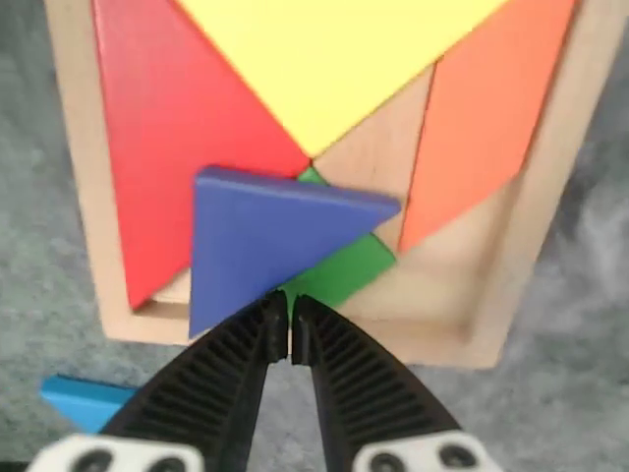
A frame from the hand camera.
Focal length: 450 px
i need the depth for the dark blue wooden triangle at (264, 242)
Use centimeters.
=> Seen from the camera, the dark blue wooden triangle at (264, 242) lies at a depth of 11.9 centimeters.
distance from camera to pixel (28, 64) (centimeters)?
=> Along the camera's viewing axis, pixel (28, 64) is 11.3 centimeters out.
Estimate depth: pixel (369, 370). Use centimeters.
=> From the viewpoint of this photo, pixel (369, 370) is 9.6 centimeters away.
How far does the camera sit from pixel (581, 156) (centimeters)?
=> Along the camera's viewing axis, pixel (581, 156) is 11.9 centimeters out.
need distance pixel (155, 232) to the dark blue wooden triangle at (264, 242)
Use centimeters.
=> The 3D distance between pixel (155, 232) and the dark blue wooden triangle at (264, 242) comes to 3.1 centimeters.
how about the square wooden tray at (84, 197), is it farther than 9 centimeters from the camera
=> yes
